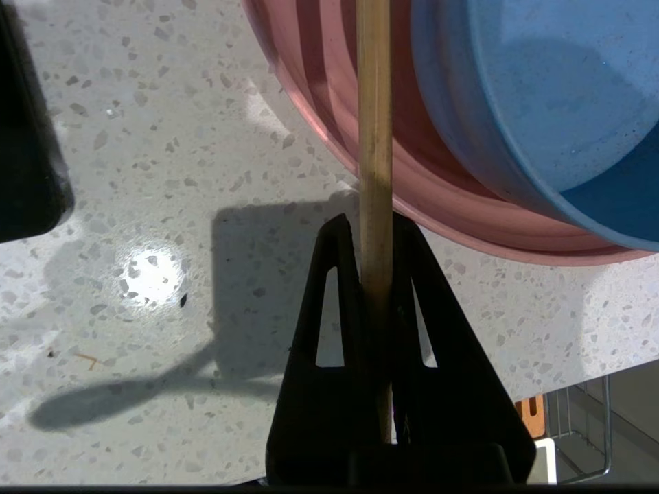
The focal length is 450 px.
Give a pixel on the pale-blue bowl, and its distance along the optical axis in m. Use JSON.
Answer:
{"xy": [576, 103], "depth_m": 0.146}

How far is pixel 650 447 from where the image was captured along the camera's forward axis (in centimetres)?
63.5

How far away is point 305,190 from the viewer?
141 millimetres

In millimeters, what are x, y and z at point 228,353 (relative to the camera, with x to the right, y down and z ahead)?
(-34, 35, 148)

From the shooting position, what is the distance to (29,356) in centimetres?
13.8

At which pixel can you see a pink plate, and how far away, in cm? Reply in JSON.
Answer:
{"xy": [429, 188], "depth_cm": 14.2}

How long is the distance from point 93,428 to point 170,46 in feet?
0.402

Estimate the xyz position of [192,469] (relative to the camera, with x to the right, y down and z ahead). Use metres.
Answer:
(-0.048, 0.077, 0.154)

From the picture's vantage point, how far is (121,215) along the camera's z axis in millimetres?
135

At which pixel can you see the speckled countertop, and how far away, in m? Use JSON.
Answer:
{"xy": [178, 172], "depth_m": 0.136}

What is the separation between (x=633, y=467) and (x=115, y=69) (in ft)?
2.806

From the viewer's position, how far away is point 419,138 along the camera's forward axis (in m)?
0.141

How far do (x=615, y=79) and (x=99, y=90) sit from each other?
0.525ft

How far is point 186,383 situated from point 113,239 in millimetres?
52

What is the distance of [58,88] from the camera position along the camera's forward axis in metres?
0.127

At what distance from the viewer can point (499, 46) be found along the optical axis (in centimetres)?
14.1

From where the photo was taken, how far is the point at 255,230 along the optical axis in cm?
14.2
